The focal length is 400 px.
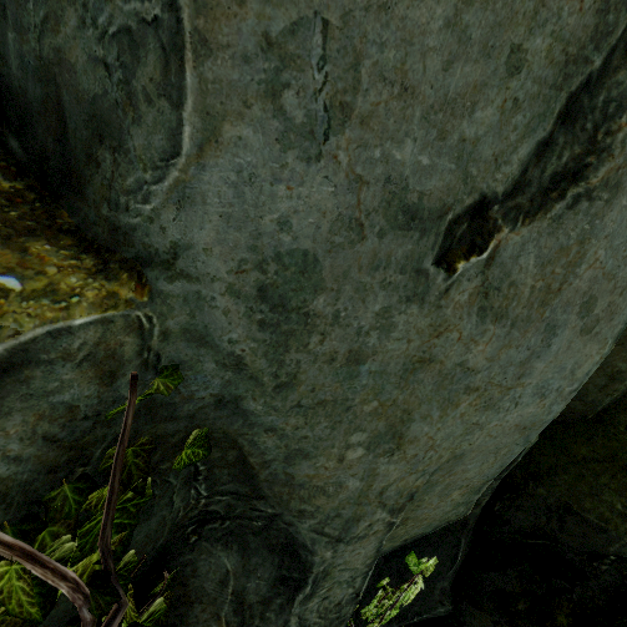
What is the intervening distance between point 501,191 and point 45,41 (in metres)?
1.58

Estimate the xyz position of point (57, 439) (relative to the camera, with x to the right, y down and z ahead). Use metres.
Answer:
(-0.75, 0.37, 1.19)

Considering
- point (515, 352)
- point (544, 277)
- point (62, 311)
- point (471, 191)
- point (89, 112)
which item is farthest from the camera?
point (515, 352)

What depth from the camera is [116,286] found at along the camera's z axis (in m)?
1.21

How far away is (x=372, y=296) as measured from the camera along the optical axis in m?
1.48

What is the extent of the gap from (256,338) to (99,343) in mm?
477

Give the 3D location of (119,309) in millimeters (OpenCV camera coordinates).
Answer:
(-566, -8, 1186)

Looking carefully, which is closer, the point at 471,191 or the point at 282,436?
the point at 471,191

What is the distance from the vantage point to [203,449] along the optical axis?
1.45 meters

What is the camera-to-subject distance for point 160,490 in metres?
1.73

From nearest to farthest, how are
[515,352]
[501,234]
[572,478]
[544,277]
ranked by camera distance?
[501,234]
[544,277]
[515,352]
[572,478]

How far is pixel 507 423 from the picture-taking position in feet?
6.93

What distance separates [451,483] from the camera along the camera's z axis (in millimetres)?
2403

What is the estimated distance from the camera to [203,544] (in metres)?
2.29

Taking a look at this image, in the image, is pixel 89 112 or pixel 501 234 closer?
pixel 89 112

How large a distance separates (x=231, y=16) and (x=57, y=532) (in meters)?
1.39

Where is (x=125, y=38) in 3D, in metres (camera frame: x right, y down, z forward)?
(-0.49, -0.72, 1.09)

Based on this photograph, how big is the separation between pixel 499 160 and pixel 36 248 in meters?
1.55

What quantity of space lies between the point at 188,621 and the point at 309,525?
1079mm

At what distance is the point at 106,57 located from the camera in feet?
3.74

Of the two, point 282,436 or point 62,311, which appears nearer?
point 62,311

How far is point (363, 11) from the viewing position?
1.07m

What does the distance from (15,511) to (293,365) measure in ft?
3.06
